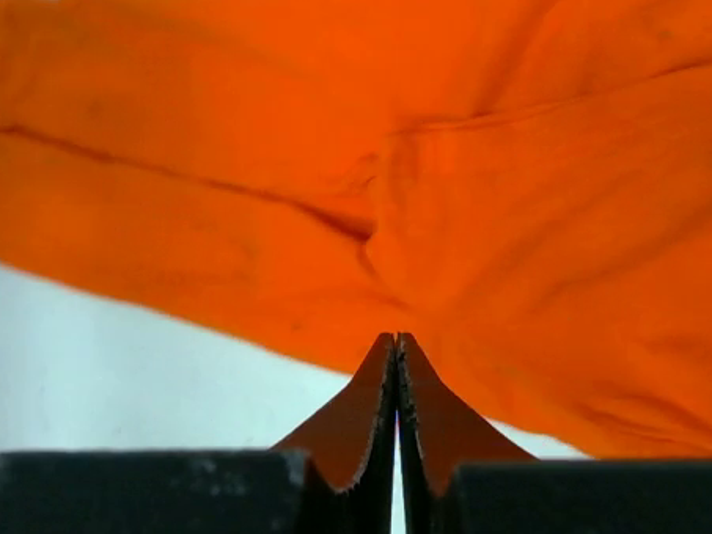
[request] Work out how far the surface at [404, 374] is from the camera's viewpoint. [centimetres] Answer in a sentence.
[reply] In camera coordinates, the surface at [404, 374] has a depth of 11.4 centimetres.
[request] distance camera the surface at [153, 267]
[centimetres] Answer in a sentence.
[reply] The surface at [153, 267] is at a depth of 41.4 centimetres.
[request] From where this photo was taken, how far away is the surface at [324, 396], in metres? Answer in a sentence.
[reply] The surface at [324, 396] appears at a camera distance of 0.374 metres.
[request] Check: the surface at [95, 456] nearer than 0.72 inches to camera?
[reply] no
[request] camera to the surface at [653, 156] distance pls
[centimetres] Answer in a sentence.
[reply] In this image, the depth of the surface at [653, 156] is roughly 23.0 centimetres.
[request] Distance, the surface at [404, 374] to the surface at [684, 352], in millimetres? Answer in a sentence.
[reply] The distance of the surface at [404, 374] from the surface at [684, 352] is about 184 millimetres.
